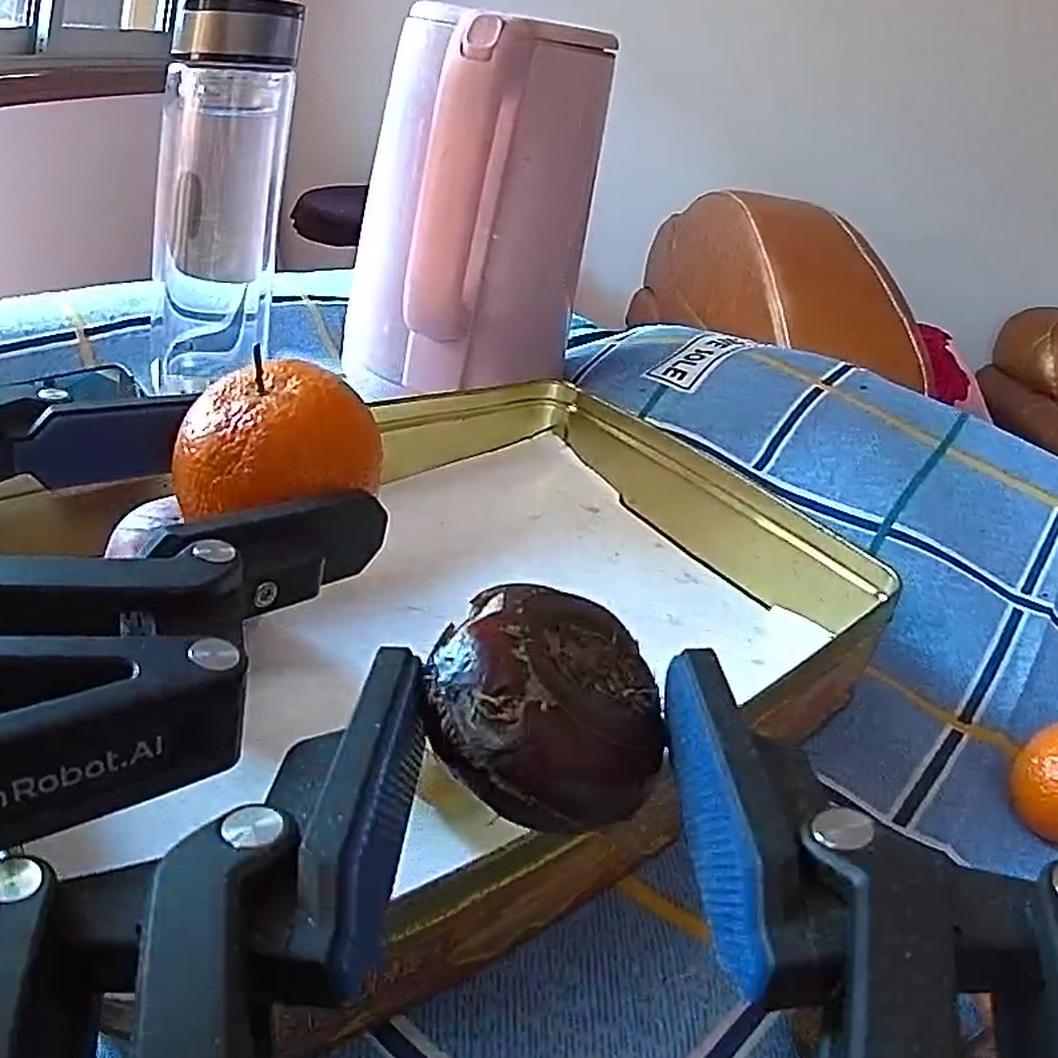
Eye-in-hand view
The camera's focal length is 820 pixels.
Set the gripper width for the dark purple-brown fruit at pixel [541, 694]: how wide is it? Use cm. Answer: 3.6 centimeters
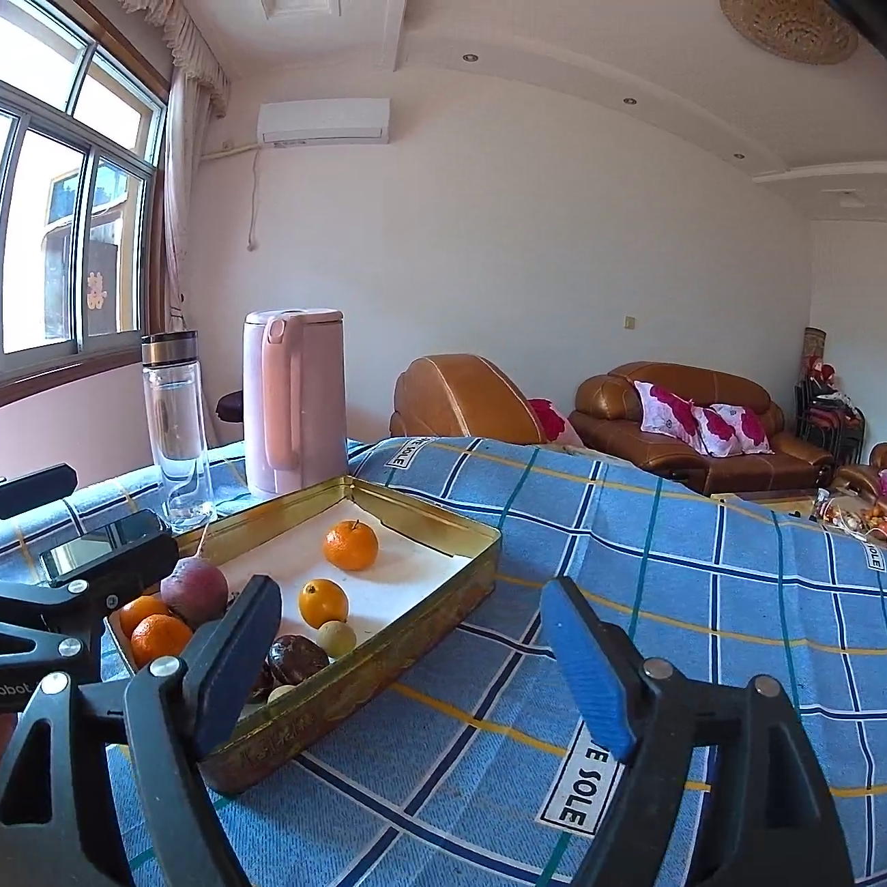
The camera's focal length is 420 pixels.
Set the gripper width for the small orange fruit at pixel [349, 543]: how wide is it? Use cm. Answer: 4.7 centimeters
